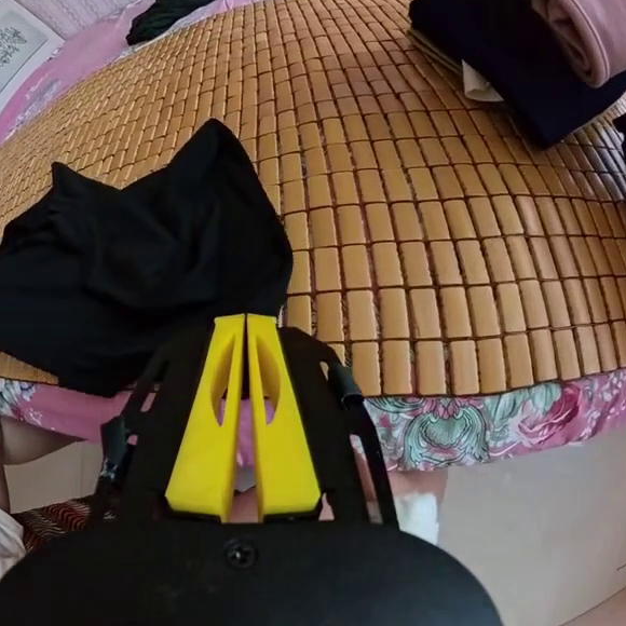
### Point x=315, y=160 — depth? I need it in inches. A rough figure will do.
10 in

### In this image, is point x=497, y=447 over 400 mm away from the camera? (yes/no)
no

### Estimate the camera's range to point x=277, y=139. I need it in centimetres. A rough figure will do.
27 cm

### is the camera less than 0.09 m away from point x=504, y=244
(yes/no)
no

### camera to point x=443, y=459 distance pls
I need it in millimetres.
199 mm

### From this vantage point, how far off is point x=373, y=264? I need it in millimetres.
216 mm

